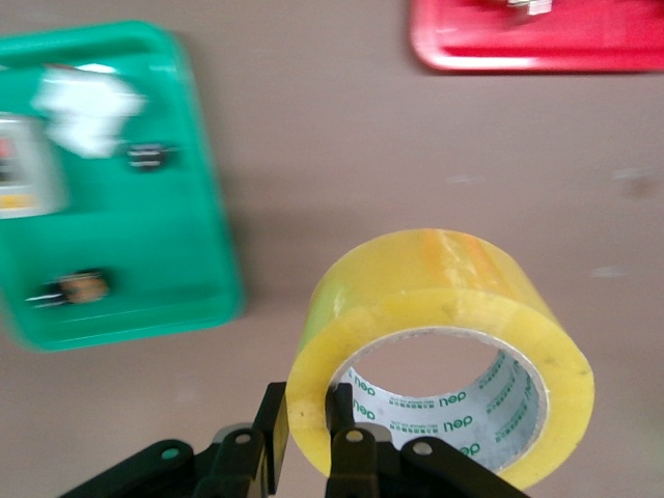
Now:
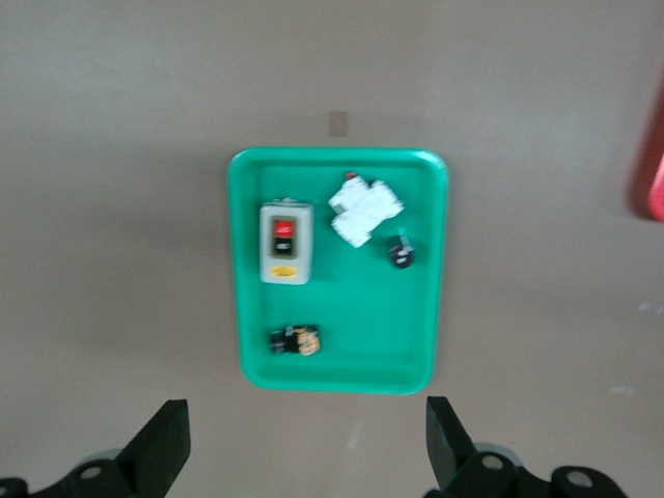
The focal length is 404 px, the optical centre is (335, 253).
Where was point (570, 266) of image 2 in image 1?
[360, 142]
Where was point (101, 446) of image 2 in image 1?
out of view
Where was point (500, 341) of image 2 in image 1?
[309, 246]
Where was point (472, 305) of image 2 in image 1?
[265, 209]
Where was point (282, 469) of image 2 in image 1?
[118, 439]
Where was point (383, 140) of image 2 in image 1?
[95, 19]
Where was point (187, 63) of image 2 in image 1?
out of view
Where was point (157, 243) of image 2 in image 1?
out of view
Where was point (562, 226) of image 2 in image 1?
[338, 95]
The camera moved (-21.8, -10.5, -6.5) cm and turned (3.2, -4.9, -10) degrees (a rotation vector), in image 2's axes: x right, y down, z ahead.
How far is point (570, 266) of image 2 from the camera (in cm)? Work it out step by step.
Same point in image 1: (360, 142)
Lens distortion: small
Corrected for the turn = (360, 142) rotated by (-3.2, 4.9, 10) degrees = (411, 174)
Parallax in x = 411 - 570 = -159 px
Pixels from centre = 411 - 335 = 76 px
Depth = (focal length × move right - pixels from centre × move ahead) / parallax = (404 × (-21.8) - 76 × (-6.5)) / (-159) = (-8807.2 - (-494)) / (-159) = -8313.2 / (-159) = 52.3 cm
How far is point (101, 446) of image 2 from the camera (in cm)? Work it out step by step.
Same point in image 1: out of view, so can't triangulate
Estimated depth ≈ 65.5 cm
